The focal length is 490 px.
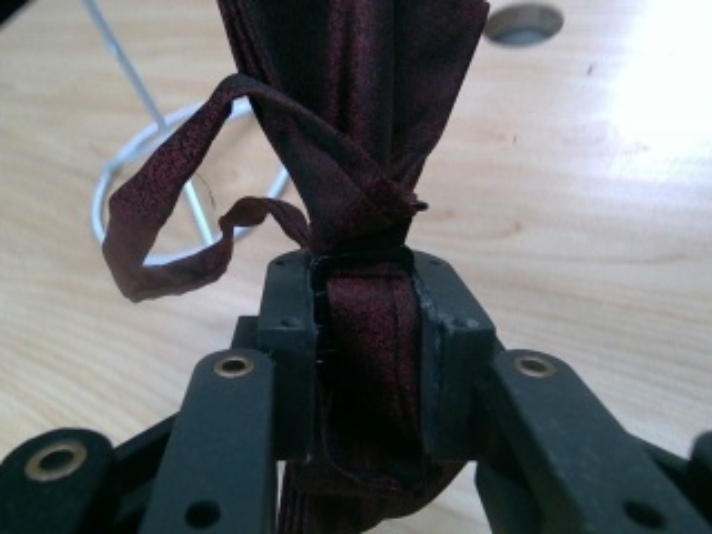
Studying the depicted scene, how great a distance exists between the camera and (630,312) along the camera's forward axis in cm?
20.4

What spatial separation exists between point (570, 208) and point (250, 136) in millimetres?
196

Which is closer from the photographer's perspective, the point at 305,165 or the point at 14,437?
the point at 305,165

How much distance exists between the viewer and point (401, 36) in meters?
0.08

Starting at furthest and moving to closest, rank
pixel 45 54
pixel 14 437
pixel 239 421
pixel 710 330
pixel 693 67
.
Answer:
pixel 45 54, pixel 693 67, pixel 14 437, pixel 710 330, pixel 239 421

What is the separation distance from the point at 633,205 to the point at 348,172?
0.20 m

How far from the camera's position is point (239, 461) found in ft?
0.17

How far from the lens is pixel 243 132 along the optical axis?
31.9cm

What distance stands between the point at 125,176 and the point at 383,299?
291 mm

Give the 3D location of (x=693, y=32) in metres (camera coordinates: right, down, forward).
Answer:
(0.186, -0.130, 0.283)

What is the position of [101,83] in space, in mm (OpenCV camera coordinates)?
(-219, -158, 397)

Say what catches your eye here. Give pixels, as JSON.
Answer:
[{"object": "tie", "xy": [370, 145]}]

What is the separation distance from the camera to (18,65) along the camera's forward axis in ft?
1.49

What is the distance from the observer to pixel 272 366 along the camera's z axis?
0.07m

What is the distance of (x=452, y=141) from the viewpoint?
10.77 inches

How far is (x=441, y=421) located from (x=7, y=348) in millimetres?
275

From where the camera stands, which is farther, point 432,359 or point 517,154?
point 517,154

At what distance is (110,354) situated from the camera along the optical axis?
24.0cm
